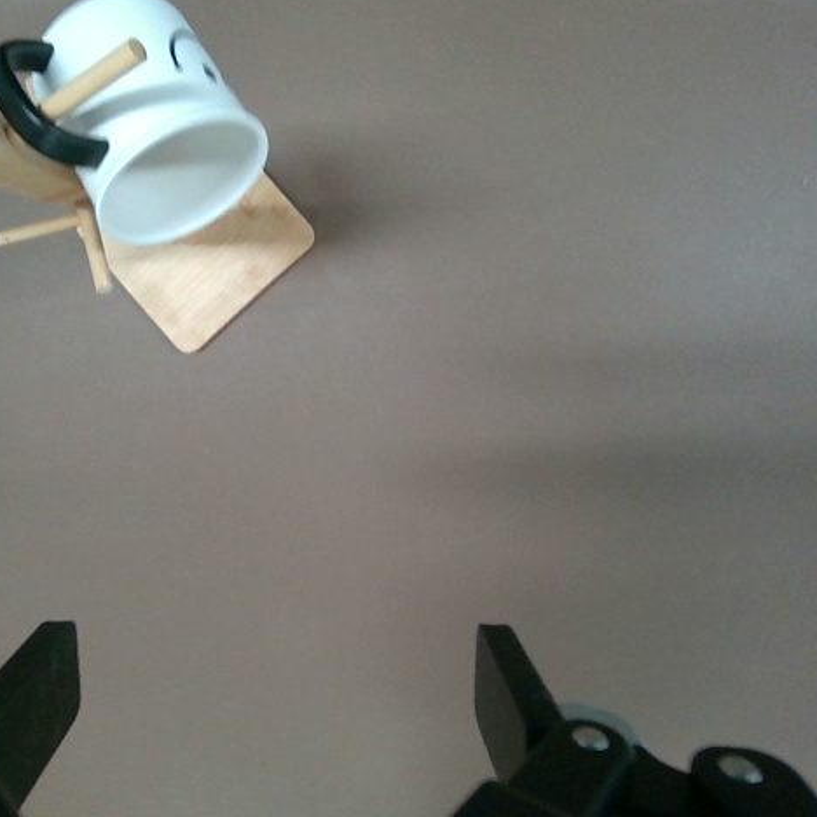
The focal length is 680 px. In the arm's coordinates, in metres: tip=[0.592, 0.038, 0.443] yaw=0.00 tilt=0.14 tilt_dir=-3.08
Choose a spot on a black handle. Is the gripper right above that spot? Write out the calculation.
Black handle: pixel (18, 56)
Going straight down, the gripper lands at: (377, 427)
Offset right in the image ≈ -0.148 m
Offset up in the image ≈ 0.211 m
Image right, in the arm's axes = (cos(yaw), sin(yaw)) = (cos(0.00), sin(0.00)) = (1.000, 0.000)
Image up, in the arm's axes = (-sin(yaw), cos(yaw)) = (0.000, 1.000)
Move = offset right × image right + offset up × image up = -0.148 × (1.000, 0.000) + 0.211 × (0.000, 1.000) = (-0.148, 0.211) m
Goal = tip + move = (0.592, 0.038) + (-0.148, 0.211) = (0.444, 0.249) m
Distance to move = √((-0.148)² + 0.211²) = 0.258 m
Lined up (within 0.02 m)? 0.258 ≥ 0.02, so no
